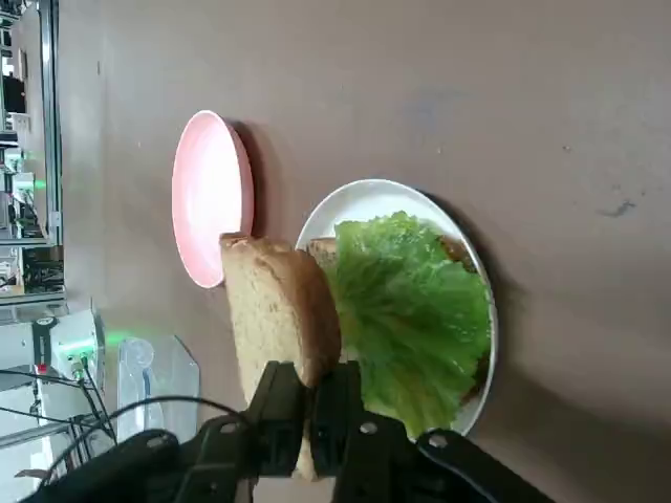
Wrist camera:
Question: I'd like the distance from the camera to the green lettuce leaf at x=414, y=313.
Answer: 22 cm.

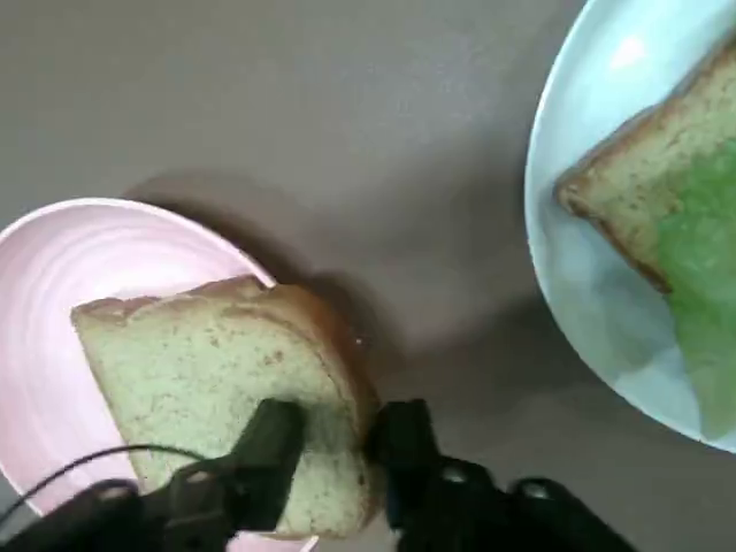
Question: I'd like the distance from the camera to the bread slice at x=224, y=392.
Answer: 17 cm.

